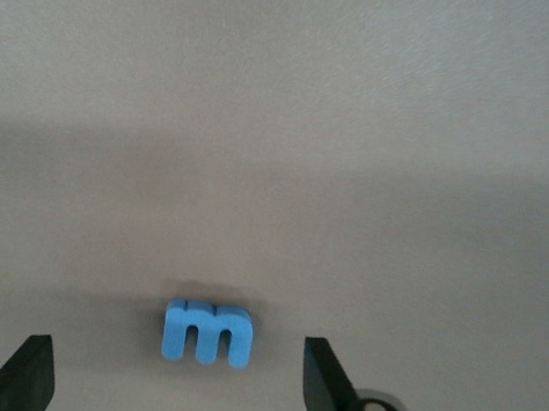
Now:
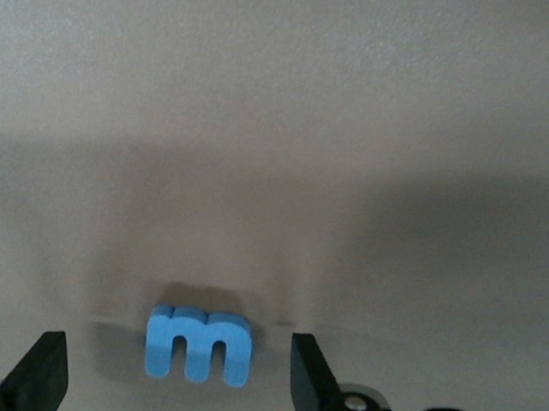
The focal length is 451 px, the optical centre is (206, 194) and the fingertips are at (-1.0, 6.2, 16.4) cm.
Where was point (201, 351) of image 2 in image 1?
[210, 338]
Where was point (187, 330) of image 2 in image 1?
[198, 320]
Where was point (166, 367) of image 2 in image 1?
[180, 351]
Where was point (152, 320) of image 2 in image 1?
[169, 312]
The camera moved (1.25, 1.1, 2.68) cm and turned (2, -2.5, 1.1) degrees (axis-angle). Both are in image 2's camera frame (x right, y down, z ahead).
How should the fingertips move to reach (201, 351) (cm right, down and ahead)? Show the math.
Same point in image 1: (210, 338)
Lens distortion: small
Without the rotation = (210, 338) rotated by (-2, 2.5, -1.1) degrees = (233, 355)
Disparity in x = 233 - 201 = 32 px
Pixels from centre = 233 - 206 = 27 px
Depth = (focal length × move right - pixels from centre × move ahead) / disparity = (451 × 1.25 - 27 × 2.68) / 32 = (563.75 - 72.36) / 32 = 491.39 / 32 = 15.4 cm
Right of the camera = (x - centre x) × depth / focal length = (201 - 206) × 15.4 / 451 = -0.2 cm
Down from the camera = (y - centre y) × depth / focal length = (351 - 194) × 15.4 / 451 = 5.4 cm
From the fingertips = (right, down, depth) - fingertips = (-0.2, 5.4, 15.4) - (-1.0, 6.2, 16.4) = (0.8, -0.8, -1.0) cm
Between the fingers? yes
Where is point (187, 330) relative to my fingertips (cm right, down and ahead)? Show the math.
Same point in image 1: (198, 320)
Lens distortion: small
Without the rotation = (198, 320) rotated by (-2, 2.5, -1.1) degrees = (220, 337)
Disparity in x = 220 - 187 = 33 px
Pixels from centre = 220 - 206 = 14 px
Depth = (focal length × move right - pixels from centre × move ahead) / disparity = (451 × 1.25 - 14 × 2.68) / 33 = (563.75 - 37.52) / 33 = 526.23 / 33 = 15.9 cm
Right of the camera = (x - centre x) × depth / focal length = (187 - 206) × 15.9 / 451 = -0.7 cm
Down from the camera = (y - centre y) × depth / focal length = (330 - 194) × 15.9 / 451 = 4.8 cm
From the fingertips = (right, down, depth) - fingertips = (-0.7, 4.8, 15.9) - (-1.0, 6.2, 16.4) = (0.3, -1.4, -0.5) cm
Between the fingers? maybe
